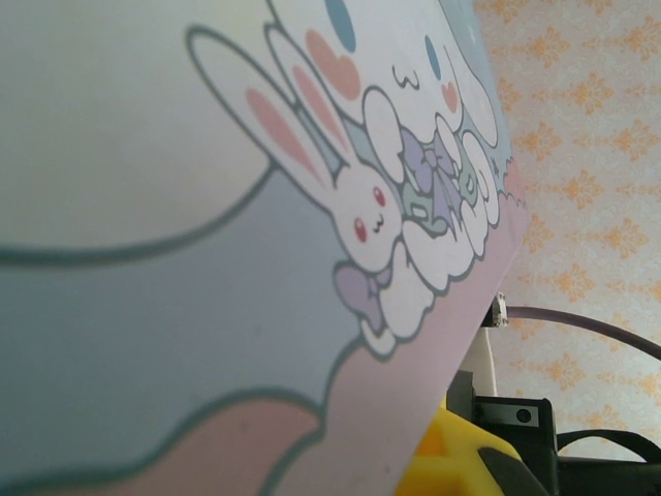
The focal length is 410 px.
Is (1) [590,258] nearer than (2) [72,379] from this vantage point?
No

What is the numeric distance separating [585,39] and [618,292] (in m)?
0.379

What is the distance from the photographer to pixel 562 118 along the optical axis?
0.612 meters

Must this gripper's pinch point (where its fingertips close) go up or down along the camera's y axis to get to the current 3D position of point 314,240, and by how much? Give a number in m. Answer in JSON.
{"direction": "up", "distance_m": 0.036}

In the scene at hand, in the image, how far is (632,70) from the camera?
0.579m

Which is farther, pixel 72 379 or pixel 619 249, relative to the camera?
pixel 619 249

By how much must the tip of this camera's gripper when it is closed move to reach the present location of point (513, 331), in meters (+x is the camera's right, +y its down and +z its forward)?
(0.300, 0.097, 0.553)

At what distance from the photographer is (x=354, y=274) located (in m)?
0.060

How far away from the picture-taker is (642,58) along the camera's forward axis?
0.574 meters

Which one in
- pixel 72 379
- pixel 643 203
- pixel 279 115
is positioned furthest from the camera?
pixel 643 203

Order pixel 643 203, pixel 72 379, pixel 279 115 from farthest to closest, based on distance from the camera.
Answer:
pixel 643 203 > pixel 279 115 > pixel 72 379

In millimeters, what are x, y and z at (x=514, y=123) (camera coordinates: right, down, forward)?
(298, -197, 635)

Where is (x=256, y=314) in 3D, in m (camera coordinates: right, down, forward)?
(-0.008, 0.008, 0.048)

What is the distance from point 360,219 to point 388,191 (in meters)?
0.010

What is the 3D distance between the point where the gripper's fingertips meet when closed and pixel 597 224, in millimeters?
656

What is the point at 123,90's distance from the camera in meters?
0.041

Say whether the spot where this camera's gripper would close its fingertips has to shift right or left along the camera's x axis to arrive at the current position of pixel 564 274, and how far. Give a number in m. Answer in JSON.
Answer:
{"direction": "right", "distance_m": 0.367}

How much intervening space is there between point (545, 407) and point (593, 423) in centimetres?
57.5

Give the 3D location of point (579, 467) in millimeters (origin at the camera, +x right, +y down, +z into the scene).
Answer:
(132, 114, 209)

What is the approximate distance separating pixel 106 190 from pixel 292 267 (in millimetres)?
23

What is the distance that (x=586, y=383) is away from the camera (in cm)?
61.9

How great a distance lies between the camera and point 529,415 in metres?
0.180

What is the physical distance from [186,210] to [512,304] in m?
0.685

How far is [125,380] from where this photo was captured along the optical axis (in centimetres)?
3.7

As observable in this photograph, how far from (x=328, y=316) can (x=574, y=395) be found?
722 millimetres

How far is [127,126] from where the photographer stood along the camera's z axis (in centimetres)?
4.1
